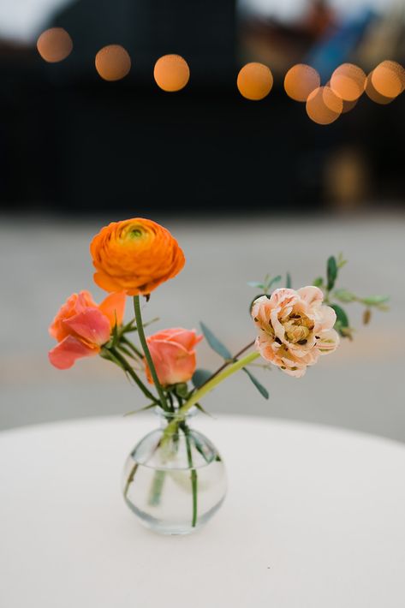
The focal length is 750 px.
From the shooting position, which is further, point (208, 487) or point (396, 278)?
point (396, 278)

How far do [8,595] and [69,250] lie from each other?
372 centimetres

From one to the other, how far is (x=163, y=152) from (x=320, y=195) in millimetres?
1514

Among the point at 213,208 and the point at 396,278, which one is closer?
the point at 396,278

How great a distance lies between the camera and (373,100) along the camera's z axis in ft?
20.3

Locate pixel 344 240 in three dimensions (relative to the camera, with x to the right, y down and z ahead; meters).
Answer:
(0.88, -0.40, 4.66)

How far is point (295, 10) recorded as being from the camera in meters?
5.67

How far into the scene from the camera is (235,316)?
2.77m

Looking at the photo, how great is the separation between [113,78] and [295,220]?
1.63 meters

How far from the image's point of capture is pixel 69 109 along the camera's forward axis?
5035 millimetres

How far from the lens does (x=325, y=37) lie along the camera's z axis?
556 centimetres

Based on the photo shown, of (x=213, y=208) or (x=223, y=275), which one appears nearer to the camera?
(x=223, y=275)

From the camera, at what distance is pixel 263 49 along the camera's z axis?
5352 millimetres

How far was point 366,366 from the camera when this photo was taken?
2.33 m

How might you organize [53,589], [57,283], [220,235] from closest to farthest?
[53,589], [57,283], [220,235]

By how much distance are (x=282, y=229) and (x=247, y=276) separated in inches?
63.7

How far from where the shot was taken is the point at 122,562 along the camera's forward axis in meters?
0.57

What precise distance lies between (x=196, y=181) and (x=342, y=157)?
150 cm

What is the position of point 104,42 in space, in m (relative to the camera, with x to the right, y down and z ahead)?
(-0.63, -1.69, 4.83)

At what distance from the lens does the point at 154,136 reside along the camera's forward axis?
5.21 meters

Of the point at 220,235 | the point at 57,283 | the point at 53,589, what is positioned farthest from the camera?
the point at 220,235

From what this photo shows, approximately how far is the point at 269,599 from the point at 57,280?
2.95 meters

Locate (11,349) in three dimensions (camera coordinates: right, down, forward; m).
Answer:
(-0.62, 0.15, 2.42)
